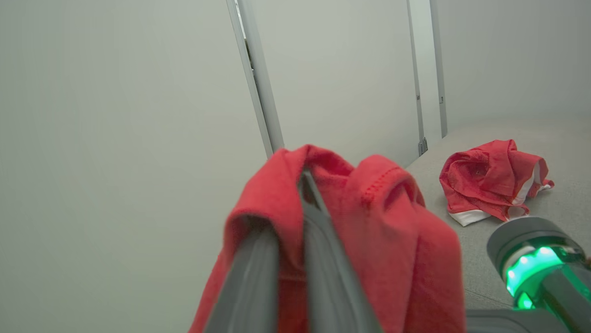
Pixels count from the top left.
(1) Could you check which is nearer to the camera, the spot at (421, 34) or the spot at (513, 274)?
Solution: spot at (513, 274)
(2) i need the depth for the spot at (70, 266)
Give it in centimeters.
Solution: 44.7
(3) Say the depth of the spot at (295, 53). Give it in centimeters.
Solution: 77.7
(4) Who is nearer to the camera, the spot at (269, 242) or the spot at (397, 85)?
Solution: spot at (269, 242)
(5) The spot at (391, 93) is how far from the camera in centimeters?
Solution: 124.3
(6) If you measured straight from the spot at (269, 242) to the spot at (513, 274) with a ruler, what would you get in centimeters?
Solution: 14.3
